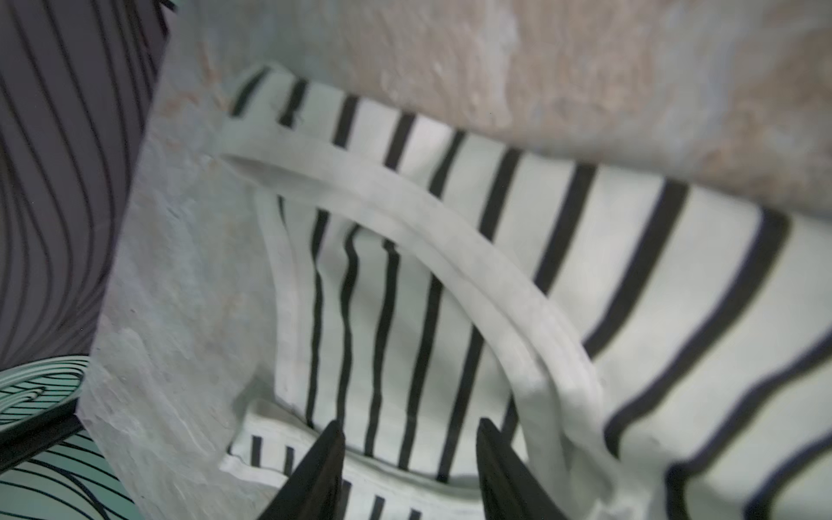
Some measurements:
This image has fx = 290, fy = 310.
1. For the fingertips to meet the white-trimmed straps at pixel <405, 212>, what sideways, vertical and forward/back shift is required (cm)?
left: 0, up: 6 and forward: 3
